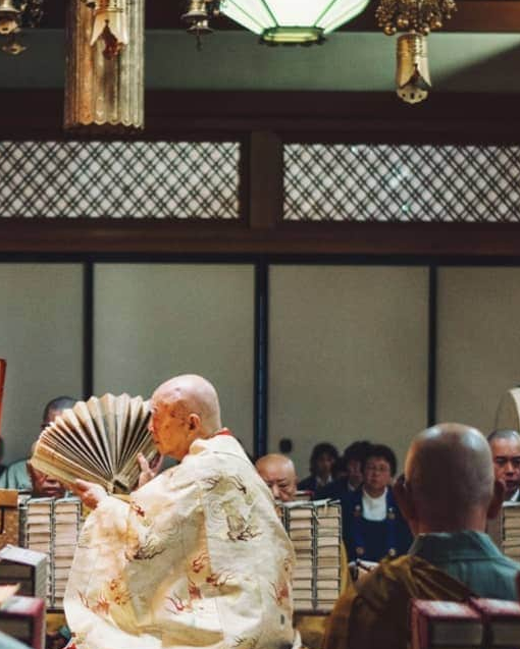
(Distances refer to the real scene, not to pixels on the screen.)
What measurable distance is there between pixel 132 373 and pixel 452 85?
98.2 inches

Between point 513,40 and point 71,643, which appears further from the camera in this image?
point 513,40

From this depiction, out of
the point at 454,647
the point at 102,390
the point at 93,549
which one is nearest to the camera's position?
the point at 454,647

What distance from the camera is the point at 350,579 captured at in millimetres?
5333

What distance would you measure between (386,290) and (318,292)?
39 cm

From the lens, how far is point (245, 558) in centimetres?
517

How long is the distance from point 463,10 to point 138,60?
531 cm

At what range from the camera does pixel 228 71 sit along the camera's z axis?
9.75 meters

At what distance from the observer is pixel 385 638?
127 inches

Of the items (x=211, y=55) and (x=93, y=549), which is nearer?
(x=93, y=549)

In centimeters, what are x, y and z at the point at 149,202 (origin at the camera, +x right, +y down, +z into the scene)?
(-62, -69, 949)

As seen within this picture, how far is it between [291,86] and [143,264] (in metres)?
1.35

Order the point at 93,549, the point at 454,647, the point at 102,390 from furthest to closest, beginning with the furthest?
the point at 102,390, the point at 93,549, the point at 454,647

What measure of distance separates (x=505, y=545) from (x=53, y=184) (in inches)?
177

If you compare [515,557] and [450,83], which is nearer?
[515,557]

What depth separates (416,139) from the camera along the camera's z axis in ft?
31.7

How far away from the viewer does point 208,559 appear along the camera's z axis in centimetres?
512

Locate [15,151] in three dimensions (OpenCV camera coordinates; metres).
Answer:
(-1.37, -0.97, 9.49)

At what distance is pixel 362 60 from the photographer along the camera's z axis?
9.87 m

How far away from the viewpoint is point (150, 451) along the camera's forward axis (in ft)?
18.2

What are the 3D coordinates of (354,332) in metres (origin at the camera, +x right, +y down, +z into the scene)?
(0.54, 0.05, 9.64)

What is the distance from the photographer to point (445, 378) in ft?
31.7

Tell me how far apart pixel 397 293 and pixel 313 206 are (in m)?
0.69
